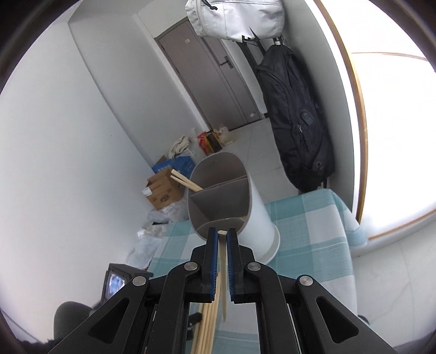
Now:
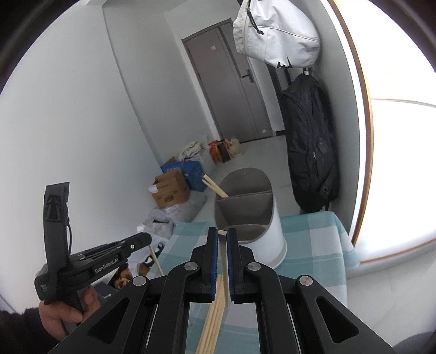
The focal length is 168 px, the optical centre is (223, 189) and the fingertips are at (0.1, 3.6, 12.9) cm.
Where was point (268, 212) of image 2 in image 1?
[245, 200]
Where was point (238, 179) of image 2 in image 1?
[210, 169]
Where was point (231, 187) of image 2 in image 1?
[204, 178]
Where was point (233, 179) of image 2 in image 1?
[205, 169]
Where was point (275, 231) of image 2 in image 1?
[260, 220]
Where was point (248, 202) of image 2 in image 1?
[224, 192]
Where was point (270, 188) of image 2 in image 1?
[245, 173]
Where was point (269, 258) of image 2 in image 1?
[261, 251]
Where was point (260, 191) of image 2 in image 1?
[234, 178]
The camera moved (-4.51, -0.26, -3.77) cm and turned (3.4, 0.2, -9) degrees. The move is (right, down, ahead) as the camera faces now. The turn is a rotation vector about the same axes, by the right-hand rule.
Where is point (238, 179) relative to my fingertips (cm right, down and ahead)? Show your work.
Match in image 1: (210, 169)
Lens distortion: small
Corrected for the turn = (210, 169) rotated by (-3.4, -0.2, 9) degrees = (212, 177)
Disparity in x = 212 - 238 = -26 px
Pixels from centre = 212 - 223 = -11 px
Depth = (focal length * move right - pixels from centre * move ahead) / disparity = (168 * (-4.51) - (-11) * (-3.77)) / (-26) = (-757.68 - 41.47) / (-26) = -799.15 / (-26) = 30.7 cm
Right of the camera = (x - centre x) * depth / focal length = (238 - 223) * 30.7 / 168 = 2.7 cm
Down from the camera = (y - centre y) * depth / focal length = (179 - 189) * 30.7 / 168 = -1.8 cm
From the fingertips = (right, down, depth) - fingertips = (2.7, -1.8, 30.7) - (0.1, 3.6, 12.9) = (2.6, -5.4, 17.8) cm
Would the fingertips close on that exact spot? no
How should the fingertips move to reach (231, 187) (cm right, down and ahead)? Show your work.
Match in image 1: (204, 178)
Lens distortion: small
Corrected for the turn = (204, 178) rotated by (-3.4, -0.2, 9) degrees = (205, 185)
Disparity in x = 205 - 231 = -26 px
Pixels from centre = 205 - 223 = -18 px
Depth = (focal length * move right - pixels from centre * move ahead) / disparity = (168 * (-4.51) - (-18) * (-3.77)) / (-26) = (-757.68 - 67.86) / (-26) = -825.54 / (-26) = 31.8 cm
Right of the camera = (x - centre x) * depth / focal length = (231 - 223) * 31.8 / 168 = 1.5 cm
Down from the camera = (y - centre y) * depth / focal length = (187 - 189) * 31.8 / 168 = -0.4 cm
From the fingertips = (right, down, depth) - fingertips = (1.5, -0.4, 31.8) - (0.1, 3.6, 12.9) = (1.4, -4.0, 18.9) cm
Would the fingertips close on that exact spot? no
